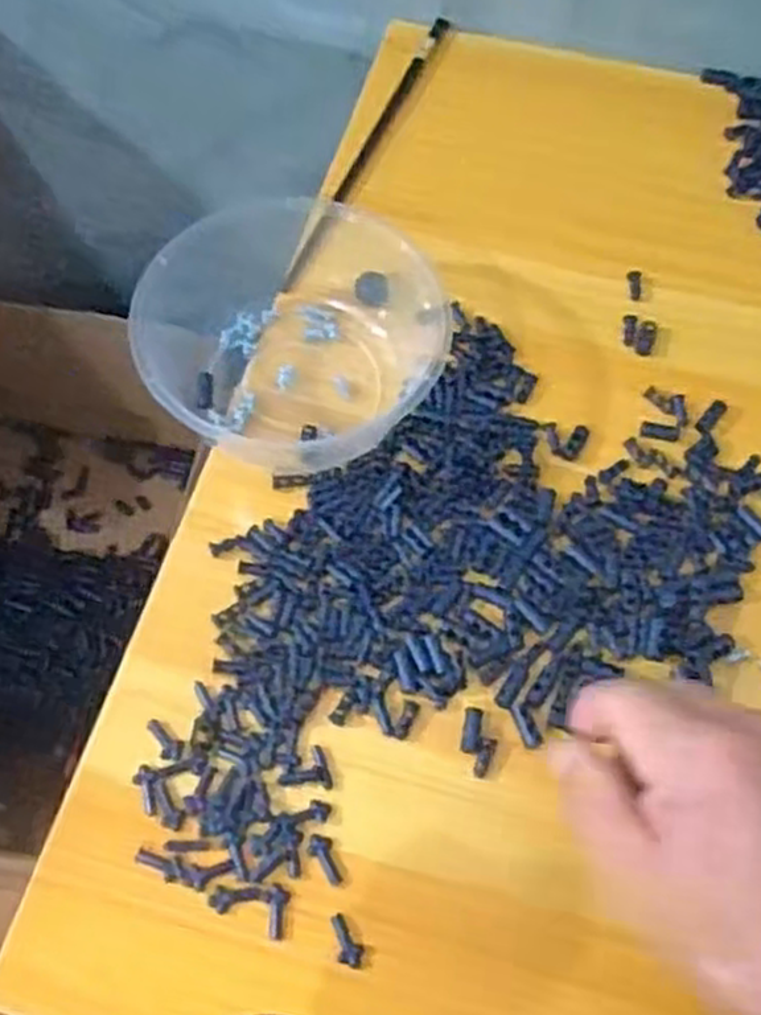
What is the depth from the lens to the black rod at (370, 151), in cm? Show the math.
Edge pixels: (446, 19), (282, 292)
Real span parallel to the image plane ≈ 18.6 cm
Apparent span = sqrt((446 - 282)^2 + (292 - 19)^2) = 318 px
Focal length ≈ 980 px
Depth = focal length * real span / apparent span = 980 * 18.6 / 318 = 57.3 cm
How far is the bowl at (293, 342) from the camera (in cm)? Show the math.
Edge pixels: (127, 332), (453, 332)
Real span parallel to the image plane ≈ 16.2 cm
Apparent span = 453 - 127 = 326 px
Depth = focal length * real span / apparent span = 980 * 16.2 / 326 = 48.7 cm
